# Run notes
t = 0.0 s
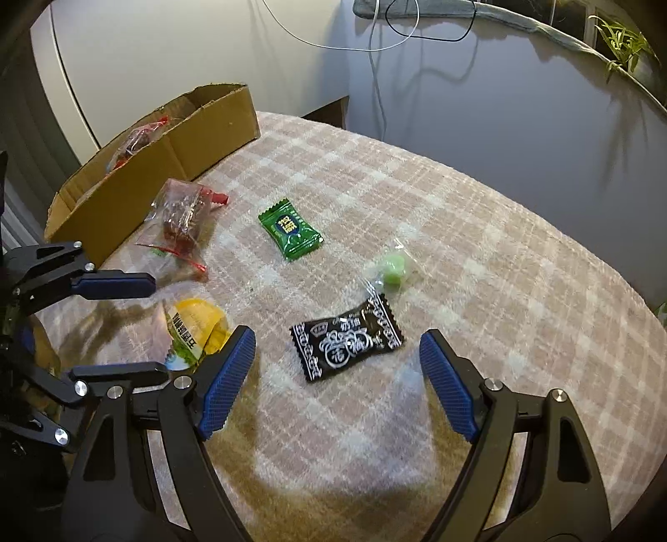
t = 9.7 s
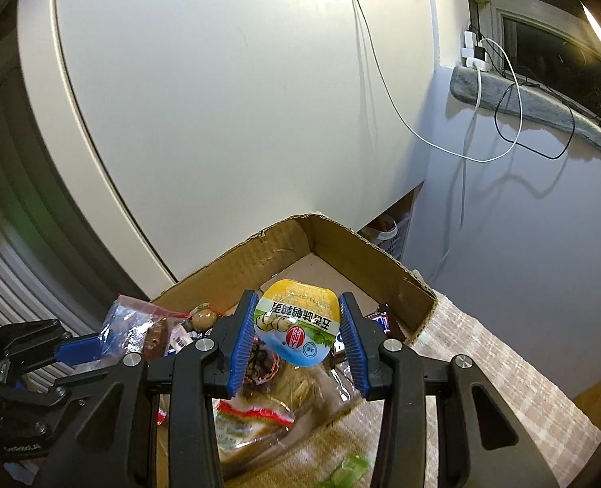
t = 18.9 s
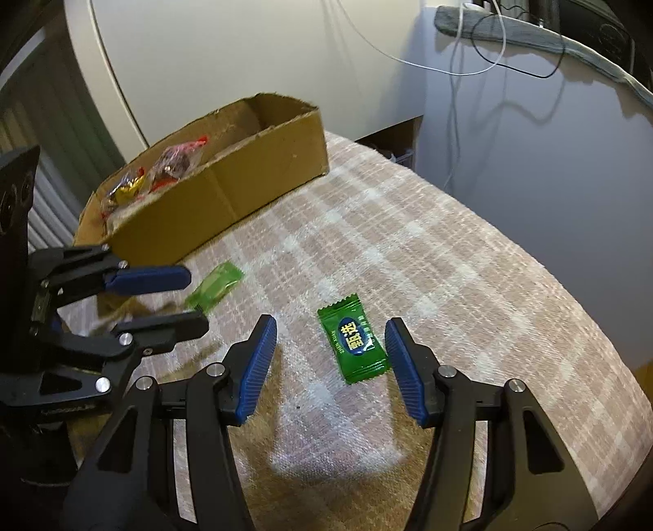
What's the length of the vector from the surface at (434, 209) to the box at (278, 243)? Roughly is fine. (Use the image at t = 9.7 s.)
22 in.
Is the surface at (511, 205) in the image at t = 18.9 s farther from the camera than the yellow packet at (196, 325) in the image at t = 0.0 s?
Yes.
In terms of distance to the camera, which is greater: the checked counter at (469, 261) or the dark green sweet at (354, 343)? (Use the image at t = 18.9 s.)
The checked counter.
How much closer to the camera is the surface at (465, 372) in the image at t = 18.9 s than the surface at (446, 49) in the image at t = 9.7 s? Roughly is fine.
10 in.
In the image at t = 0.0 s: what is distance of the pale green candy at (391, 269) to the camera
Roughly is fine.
5 in.
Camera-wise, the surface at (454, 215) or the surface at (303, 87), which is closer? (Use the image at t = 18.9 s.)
The surface at (454, 215).
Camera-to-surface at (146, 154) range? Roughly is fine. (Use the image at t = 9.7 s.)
8 in.
